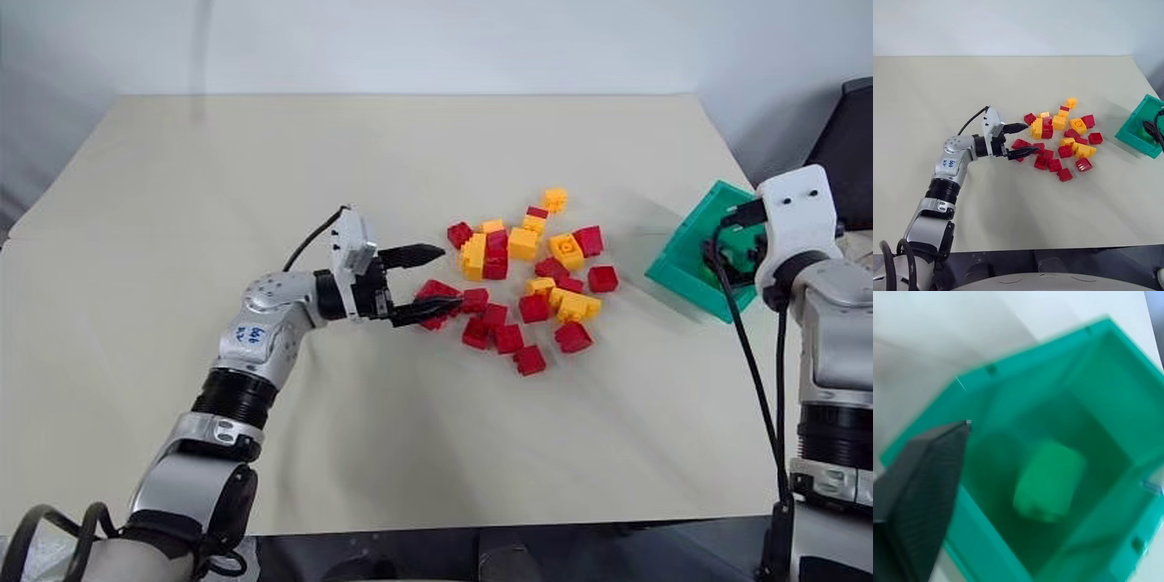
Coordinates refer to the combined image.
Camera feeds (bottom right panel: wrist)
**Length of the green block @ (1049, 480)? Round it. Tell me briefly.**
Around 6 centimetres, longest side.

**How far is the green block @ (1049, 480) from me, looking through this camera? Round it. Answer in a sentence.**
Its depth is about 21 centimetres.

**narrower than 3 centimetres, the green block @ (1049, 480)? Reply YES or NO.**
NO.

